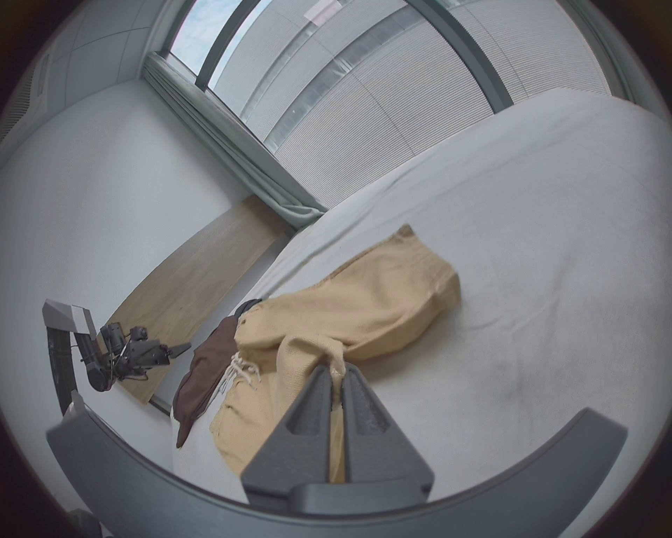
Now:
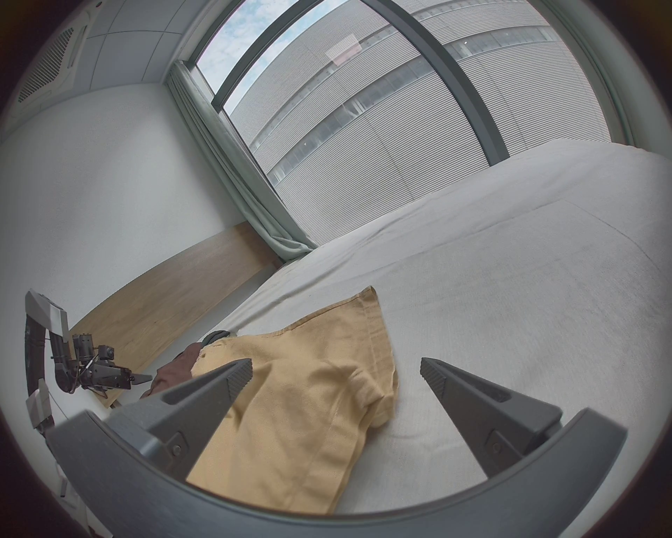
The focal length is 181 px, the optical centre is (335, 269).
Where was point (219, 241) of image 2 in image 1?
[229, 218]
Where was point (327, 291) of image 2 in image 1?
[358, 240]
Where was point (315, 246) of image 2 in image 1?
[326, 209]
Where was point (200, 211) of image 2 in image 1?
[204, 193]
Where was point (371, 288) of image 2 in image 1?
[407, 225]
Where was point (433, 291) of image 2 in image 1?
[468, 217]
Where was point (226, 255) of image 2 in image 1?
[239, 231]
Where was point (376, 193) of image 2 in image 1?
[382, 148]
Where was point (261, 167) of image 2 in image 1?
[258, 138]
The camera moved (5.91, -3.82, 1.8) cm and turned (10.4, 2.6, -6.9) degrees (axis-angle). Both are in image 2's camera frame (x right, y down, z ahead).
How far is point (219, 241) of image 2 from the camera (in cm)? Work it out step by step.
In image 1: (229, 218)
Lens distortion: too large to triangulate
Depth by eye ≈ 111.1 cm
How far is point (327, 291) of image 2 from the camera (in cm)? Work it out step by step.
In image 1: (358, 240)
Lens distortion: small
Corrected for the turn = (358, 240) rotated by (-10.4, -2.6, 6.9) degrees = (351, 276)
Shift in x = 351 - 327 = 24 px
Pixels from centre = 351 - 335 = 16 px
Depth = (focal length × move right - pixels from centre × move ahead) / shift = (181 × 5.91 - 16 × 1.8) / 24 = (1069.71 - 28.8) / 24 = 1040.91 / 24 = 43.4 cm
